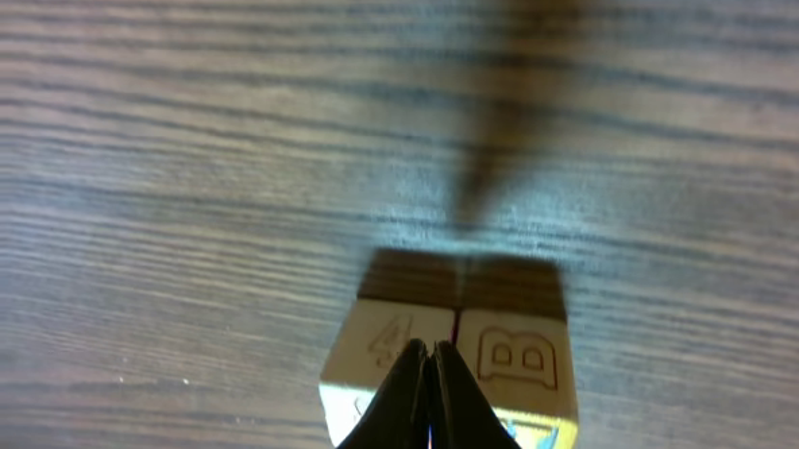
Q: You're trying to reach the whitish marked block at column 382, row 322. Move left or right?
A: Left
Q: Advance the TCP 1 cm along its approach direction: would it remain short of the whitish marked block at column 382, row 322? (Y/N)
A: Y
